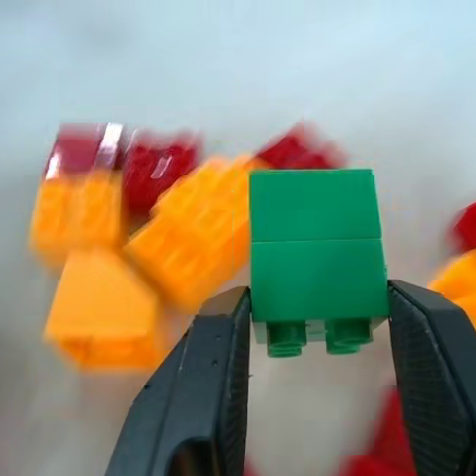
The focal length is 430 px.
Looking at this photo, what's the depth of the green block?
It's 99 millimetres away.
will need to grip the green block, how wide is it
31 millimetres, roughly.
